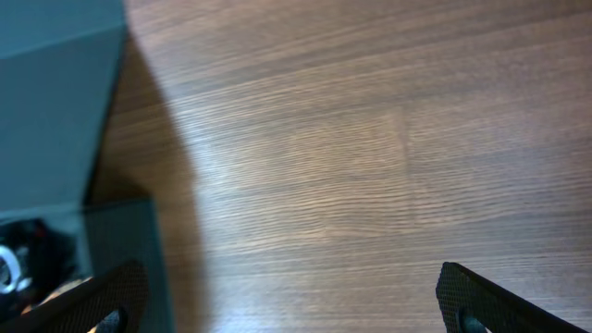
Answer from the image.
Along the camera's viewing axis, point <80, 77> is 269 mm out.
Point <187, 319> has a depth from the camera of 288 mm.
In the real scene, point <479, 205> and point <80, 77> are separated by 358 mm, point to point.
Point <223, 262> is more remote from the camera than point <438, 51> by 44 mm.
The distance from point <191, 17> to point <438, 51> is 215 mm.
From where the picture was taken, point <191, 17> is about 272 mm away.
